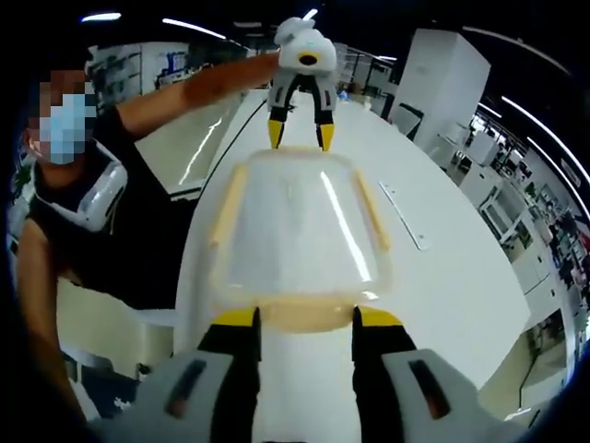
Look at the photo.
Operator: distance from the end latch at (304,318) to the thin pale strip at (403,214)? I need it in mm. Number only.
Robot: 536
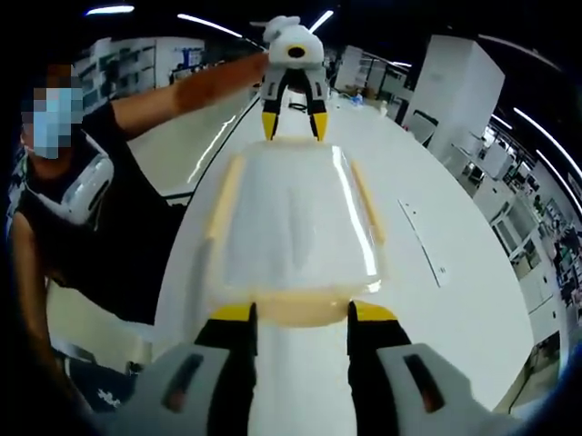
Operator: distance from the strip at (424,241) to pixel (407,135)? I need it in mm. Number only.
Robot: 1092
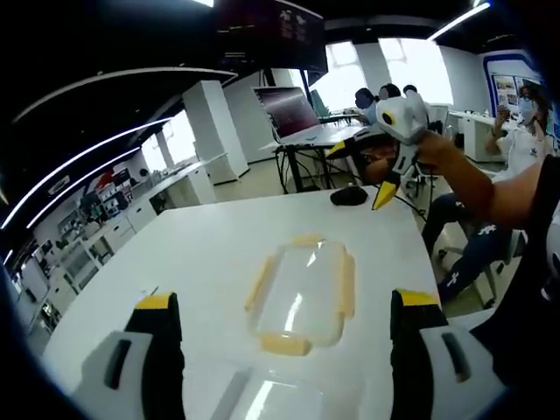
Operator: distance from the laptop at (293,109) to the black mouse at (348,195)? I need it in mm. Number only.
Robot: 465
